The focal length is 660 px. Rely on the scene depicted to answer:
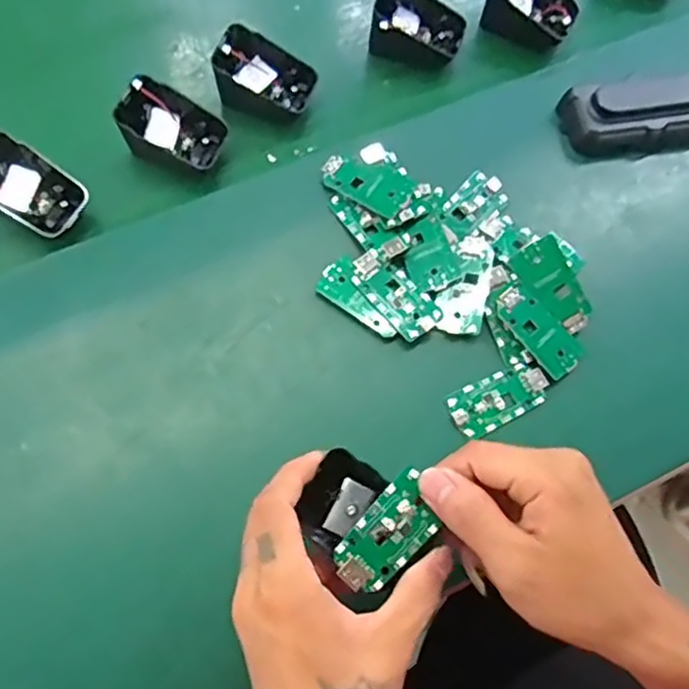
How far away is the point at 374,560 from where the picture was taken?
30.7 cm

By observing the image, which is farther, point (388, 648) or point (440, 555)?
point (440, 555)

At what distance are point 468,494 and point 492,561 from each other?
3.2 cm

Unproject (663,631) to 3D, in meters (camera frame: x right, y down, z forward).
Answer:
(0.142, 0.129, 0.285)

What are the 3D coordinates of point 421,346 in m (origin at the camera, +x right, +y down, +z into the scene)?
(0.048, 0.003, 0.422)

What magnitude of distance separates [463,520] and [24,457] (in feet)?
0.82

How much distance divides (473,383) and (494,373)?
0.048 feet

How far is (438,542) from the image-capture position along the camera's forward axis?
314 mm

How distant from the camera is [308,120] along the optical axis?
0.50 metres

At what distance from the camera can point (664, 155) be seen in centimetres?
49.7

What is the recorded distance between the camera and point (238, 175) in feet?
1.58

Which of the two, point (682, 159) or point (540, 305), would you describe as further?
point (682, 159)

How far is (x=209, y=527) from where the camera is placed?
36.8 centimetres

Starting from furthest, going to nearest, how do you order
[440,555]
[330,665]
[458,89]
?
1. [458,89]
2. [440,555]
3. [330,665]

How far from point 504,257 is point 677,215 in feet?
0.49

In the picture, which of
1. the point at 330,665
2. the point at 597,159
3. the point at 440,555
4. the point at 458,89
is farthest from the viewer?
the point at 458,89

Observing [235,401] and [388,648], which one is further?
[235,401]

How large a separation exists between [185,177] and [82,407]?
18.3 cm

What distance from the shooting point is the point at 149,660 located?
0.34 metres

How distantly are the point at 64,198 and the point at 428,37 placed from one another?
29.5 centimetres

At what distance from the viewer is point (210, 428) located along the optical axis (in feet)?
1.28

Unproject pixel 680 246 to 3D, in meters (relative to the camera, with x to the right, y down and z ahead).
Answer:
(0.244, -0.068, 0.496)

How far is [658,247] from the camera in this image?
498mm
